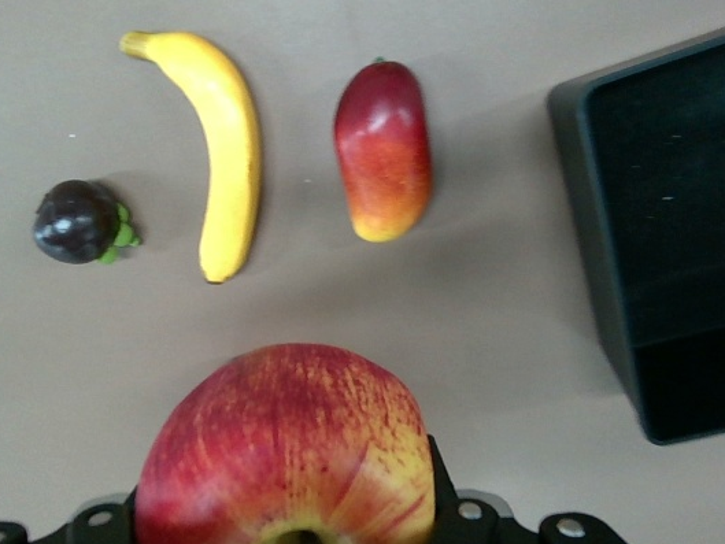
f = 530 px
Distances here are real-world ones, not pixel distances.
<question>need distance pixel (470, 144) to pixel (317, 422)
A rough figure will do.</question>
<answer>About 31 cm apart.</answer>
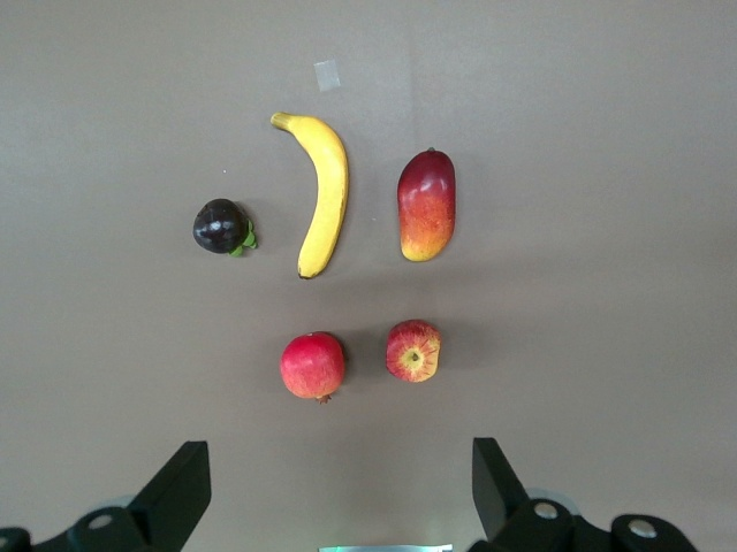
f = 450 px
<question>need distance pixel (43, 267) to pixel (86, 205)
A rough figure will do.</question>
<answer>About 11 cm apart.</answer>
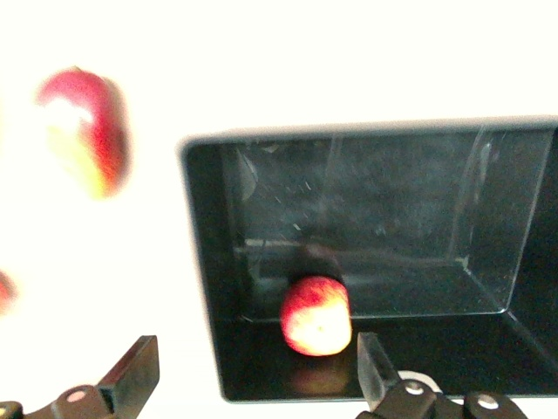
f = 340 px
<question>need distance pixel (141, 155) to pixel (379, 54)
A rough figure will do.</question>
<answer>About 23 cm apart.</answer>
